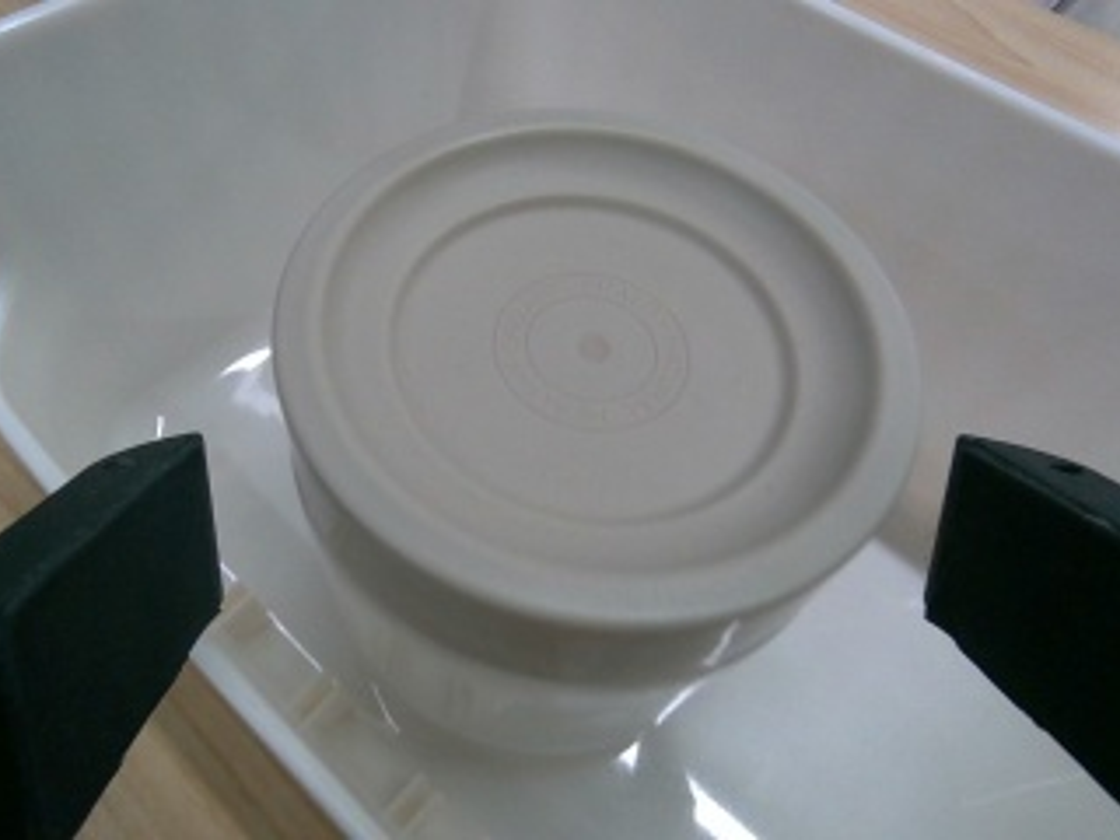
required jaw opening for the round white lid at [593, 355]: 7.5 cm
camera depth of the round white lid at [593, 355]: 9.6 cm
